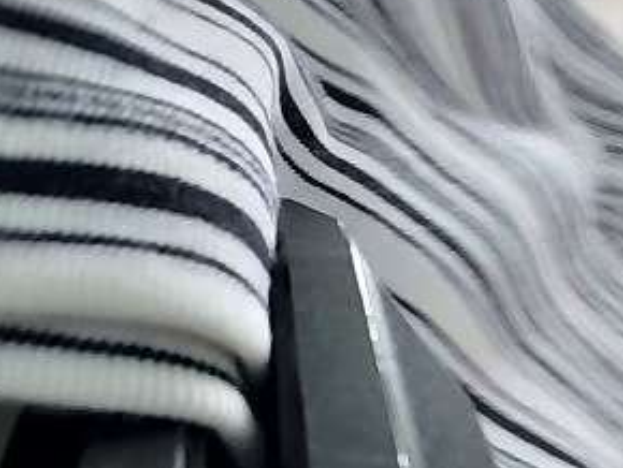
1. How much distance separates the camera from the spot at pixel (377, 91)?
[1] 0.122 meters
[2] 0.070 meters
[1]
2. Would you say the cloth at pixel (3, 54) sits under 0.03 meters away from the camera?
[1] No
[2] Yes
[1]
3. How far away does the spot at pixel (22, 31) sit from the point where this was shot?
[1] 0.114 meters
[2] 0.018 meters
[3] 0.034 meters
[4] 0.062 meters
[4]
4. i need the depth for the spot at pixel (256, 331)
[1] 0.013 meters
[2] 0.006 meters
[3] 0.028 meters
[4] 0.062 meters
[4]
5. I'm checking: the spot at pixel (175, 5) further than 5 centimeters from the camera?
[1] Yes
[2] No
[1]
